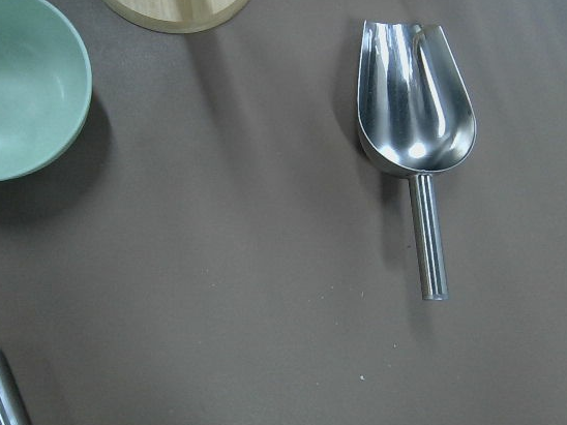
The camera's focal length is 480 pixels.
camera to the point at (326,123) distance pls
401 mm.
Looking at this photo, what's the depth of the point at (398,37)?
406 mm.
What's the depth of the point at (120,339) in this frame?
355 mm.
